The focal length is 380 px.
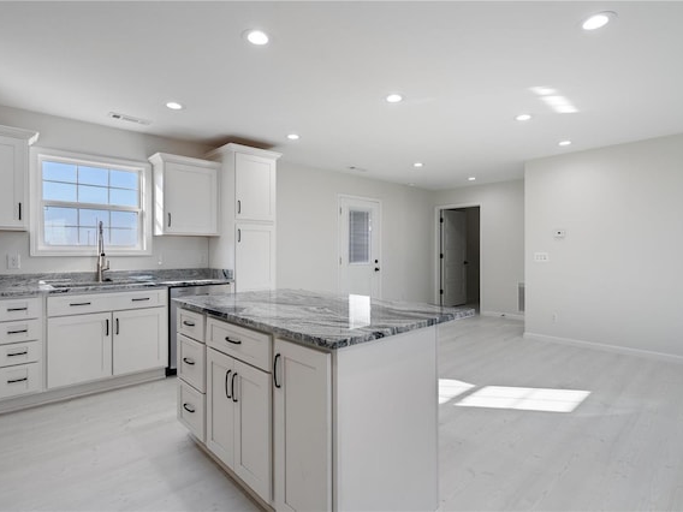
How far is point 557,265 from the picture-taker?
4.92 m

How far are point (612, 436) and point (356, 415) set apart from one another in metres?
2.04

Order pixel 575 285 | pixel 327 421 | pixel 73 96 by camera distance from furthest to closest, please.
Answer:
pixel 575 285 → pixel 73 96 → pixel 327 421

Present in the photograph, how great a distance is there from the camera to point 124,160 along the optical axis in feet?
13.2

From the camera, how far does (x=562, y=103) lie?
320cm

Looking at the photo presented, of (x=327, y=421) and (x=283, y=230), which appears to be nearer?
(x=327, y=421)

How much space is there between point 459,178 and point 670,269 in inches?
129

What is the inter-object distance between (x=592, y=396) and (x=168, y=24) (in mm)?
4037

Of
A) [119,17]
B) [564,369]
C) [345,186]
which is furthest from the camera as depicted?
[345,186]

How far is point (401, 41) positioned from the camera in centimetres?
228

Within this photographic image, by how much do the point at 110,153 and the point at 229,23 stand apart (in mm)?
2527

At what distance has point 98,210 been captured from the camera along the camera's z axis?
3.98m

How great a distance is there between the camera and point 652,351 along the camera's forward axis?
4.19 m

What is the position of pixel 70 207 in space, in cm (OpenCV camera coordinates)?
(-267, -48, 380)

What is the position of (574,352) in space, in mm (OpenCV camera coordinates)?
(2759, 1148, 4430)

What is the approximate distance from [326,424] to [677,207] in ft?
15.3

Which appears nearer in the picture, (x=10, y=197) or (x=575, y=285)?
(x=10, y=197)

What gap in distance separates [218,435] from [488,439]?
1679 mm

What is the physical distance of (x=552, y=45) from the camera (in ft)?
7.52

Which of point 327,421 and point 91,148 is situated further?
point 91,148

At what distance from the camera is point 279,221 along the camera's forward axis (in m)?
5.36

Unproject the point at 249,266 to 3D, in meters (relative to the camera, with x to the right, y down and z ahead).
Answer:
(-1.03, 0.12, 4.30)

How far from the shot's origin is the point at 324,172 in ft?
19.4
